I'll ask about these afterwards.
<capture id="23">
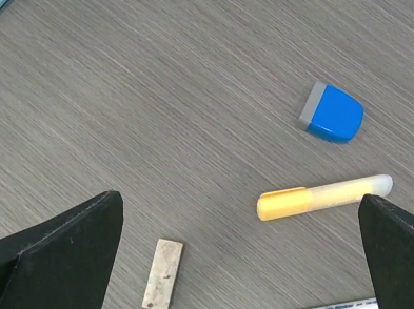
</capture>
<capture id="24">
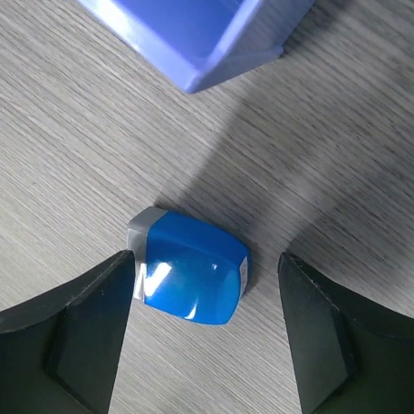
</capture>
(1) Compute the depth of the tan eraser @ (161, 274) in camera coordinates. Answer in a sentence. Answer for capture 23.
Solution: From the lens, the tan eraser @ (161, 274) is about 32.6 cm away.
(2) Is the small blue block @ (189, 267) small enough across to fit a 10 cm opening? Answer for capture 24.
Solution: Yep
